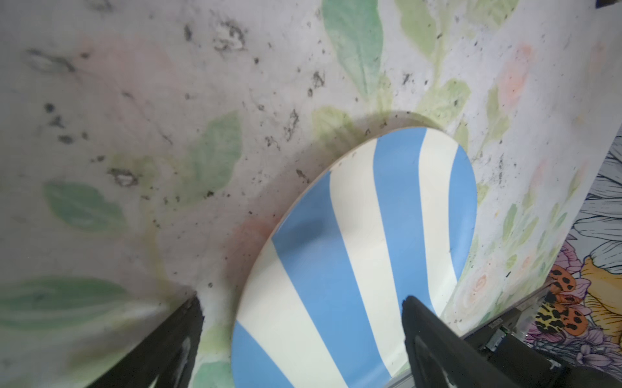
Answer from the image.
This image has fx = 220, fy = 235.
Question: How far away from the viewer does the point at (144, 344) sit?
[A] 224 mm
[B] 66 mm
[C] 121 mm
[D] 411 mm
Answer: [B]

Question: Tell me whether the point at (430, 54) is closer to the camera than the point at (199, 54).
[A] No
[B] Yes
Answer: [A]

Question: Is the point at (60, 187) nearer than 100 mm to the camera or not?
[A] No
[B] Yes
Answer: [B]

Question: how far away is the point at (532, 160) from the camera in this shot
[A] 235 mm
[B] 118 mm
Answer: [A]

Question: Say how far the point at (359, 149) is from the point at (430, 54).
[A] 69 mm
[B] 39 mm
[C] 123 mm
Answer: [A]

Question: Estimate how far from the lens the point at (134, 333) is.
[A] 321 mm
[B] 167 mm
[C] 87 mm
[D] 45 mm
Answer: [C]

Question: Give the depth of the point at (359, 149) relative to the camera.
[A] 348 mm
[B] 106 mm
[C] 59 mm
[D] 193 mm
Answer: [B]

